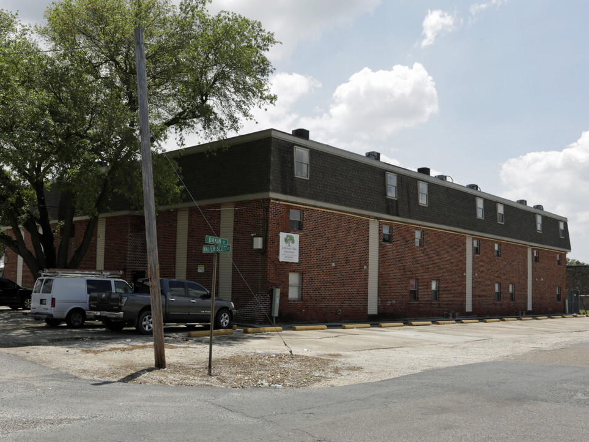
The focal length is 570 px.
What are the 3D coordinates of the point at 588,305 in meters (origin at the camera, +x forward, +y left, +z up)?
(61.84, -31.28, -9.03)

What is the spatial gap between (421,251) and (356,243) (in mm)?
6089

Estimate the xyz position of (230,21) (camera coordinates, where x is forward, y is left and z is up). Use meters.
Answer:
(23.50, 2.65, 8.24)

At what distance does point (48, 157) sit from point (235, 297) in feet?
30.8

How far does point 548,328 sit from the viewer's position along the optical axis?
28722mm

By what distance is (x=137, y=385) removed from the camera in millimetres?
9916

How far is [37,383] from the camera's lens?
9.66 meters

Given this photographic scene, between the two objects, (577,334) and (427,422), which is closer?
(427,422)

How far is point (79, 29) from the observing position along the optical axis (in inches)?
879

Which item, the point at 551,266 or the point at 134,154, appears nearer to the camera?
the point at 134,154

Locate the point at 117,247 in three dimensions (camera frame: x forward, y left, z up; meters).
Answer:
(30.25, 9.48, -1.42)

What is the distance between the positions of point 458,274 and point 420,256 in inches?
176

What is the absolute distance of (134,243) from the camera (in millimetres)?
29303

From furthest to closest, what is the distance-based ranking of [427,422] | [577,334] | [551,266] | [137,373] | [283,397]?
1. [551,266]
2. [577,334]
3. [137,373]
4. [283,397]
5. [427,422]

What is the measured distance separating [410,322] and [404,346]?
9934 millimetres

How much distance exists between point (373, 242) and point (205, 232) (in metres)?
8.39

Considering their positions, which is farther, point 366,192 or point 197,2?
point 366,192

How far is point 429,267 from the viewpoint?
1276 inches

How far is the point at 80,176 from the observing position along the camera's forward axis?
20.9 m

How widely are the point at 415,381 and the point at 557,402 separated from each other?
257cm

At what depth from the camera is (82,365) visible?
39.5ft

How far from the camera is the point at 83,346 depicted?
597 inches

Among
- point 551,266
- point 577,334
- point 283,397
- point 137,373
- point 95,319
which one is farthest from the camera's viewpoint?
point 551,266
